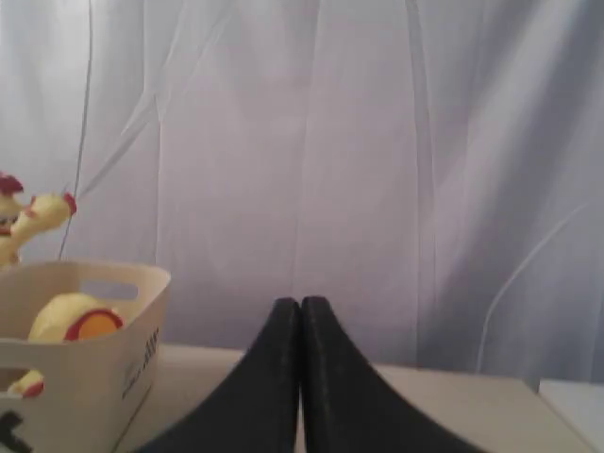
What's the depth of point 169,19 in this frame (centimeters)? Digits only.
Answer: 75.9
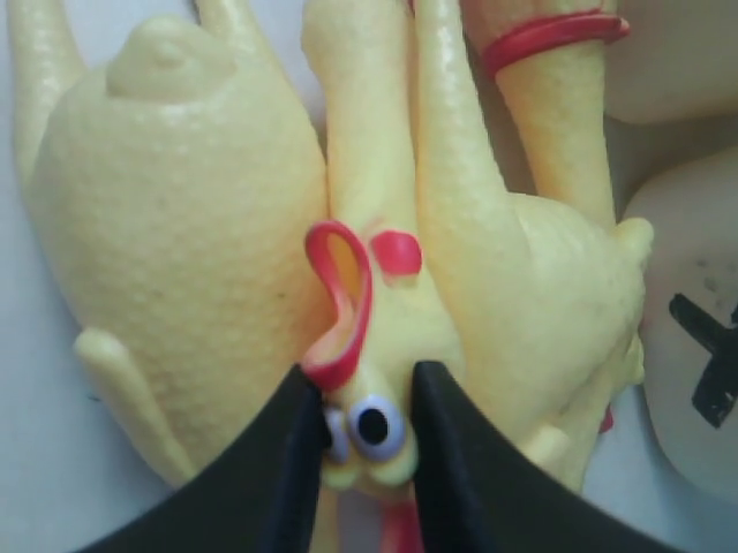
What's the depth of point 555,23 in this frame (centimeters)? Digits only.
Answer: 19.2
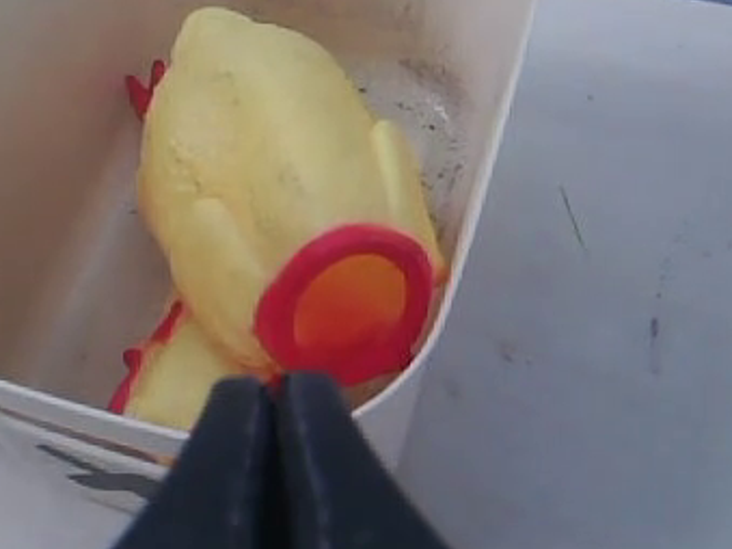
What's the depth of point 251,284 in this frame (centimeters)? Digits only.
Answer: 28.8
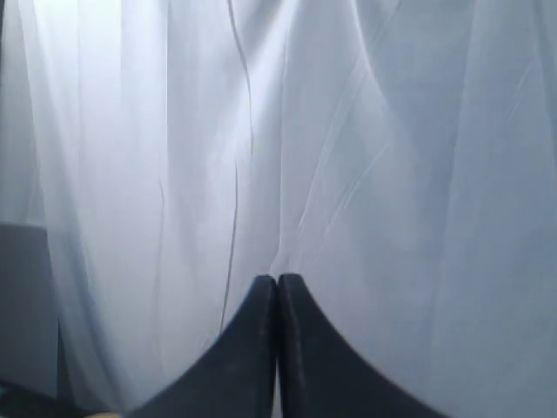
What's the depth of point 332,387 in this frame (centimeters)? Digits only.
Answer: 6.5
